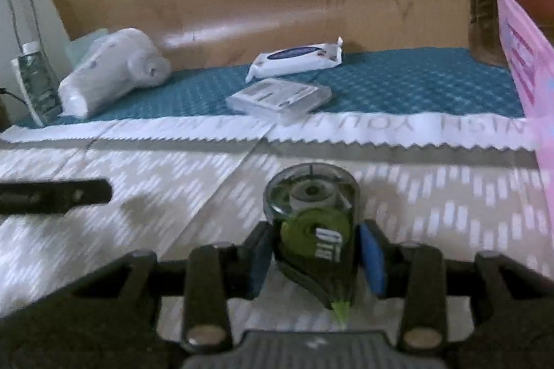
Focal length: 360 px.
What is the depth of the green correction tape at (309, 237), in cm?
13.7
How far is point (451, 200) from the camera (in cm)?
18.2
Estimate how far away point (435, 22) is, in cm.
44.1
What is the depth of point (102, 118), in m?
0.42
